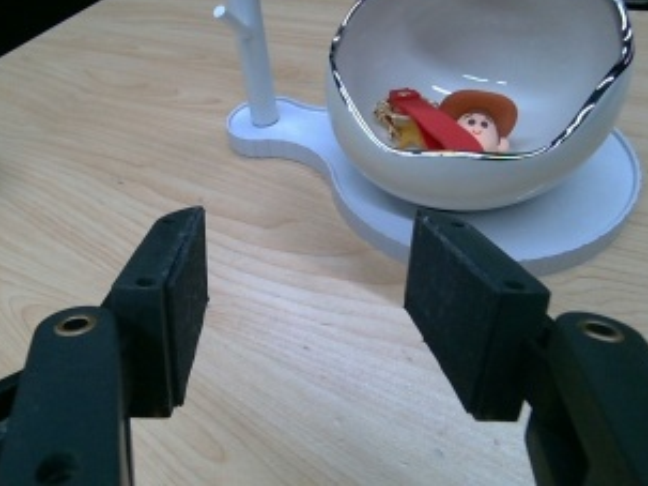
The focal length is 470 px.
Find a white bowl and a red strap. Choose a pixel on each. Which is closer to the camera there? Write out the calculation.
White bowl: pixel (522, 35), depth ≈ 25.5 cm
Red strap: pixel (445, 135), depth ≈ 21.7 cm
Comparison: 21.7 < 25.5
Closer to the camera: red strap
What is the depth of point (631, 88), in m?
0.32
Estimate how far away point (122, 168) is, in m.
0.35
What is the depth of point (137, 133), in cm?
38.3
